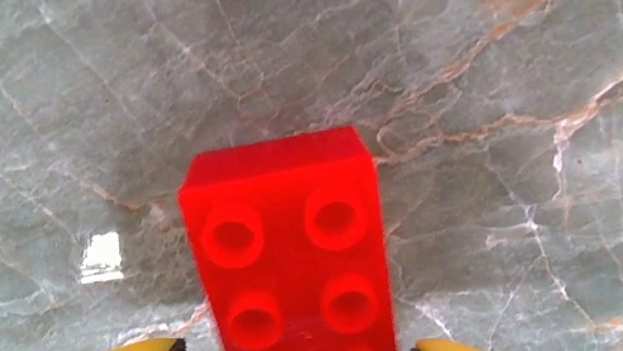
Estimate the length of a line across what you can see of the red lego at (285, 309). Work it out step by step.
Real size ≈ 2.9 cm
Endpoints: (216, 321), (389, 292)
Size in the image = sqrt((389 - 216)^2 + (321 - 292)^2) = 175 px
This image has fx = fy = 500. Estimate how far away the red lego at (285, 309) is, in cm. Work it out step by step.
Depth = focal length * real size / size in the image = 500 * 2.9 / 175 = 8.3 cm
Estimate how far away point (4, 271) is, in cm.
10.2
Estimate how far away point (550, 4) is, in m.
0.088
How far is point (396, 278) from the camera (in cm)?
10.7
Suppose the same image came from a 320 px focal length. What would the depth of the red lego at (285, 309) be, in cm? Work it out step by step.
Depth = focal length * real size / size in the image = 320 * 2.9 / 175 = 5.3 cm
